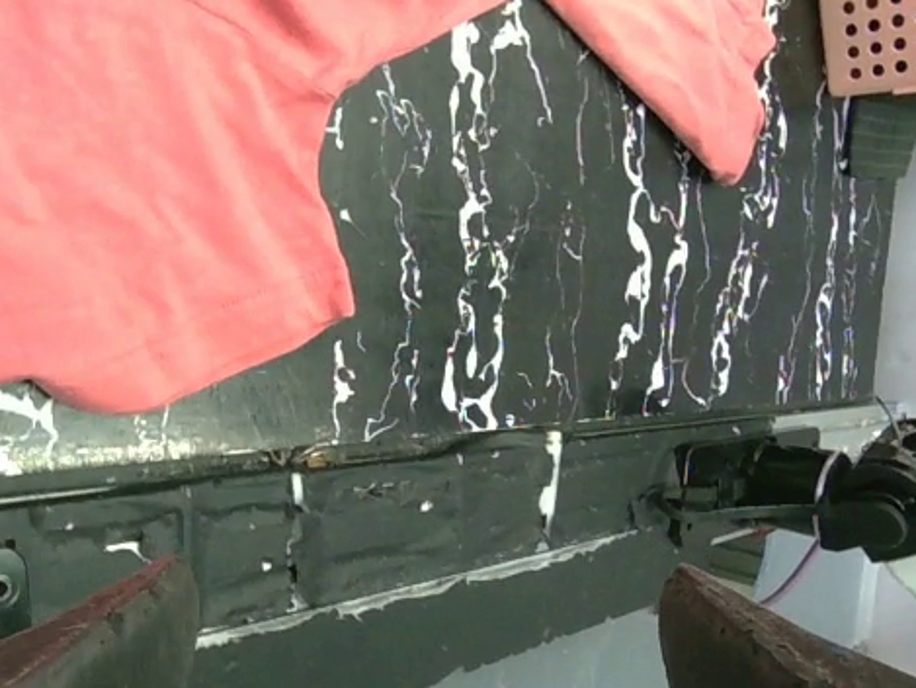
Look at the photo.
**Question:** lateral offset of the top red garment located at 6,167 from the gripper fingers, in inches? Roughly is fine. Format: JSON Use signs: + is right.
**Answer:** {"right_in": -5}

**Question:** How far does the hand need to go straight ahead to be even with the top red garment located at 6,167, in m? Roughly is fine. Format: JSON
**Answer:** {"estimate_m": 0.16}

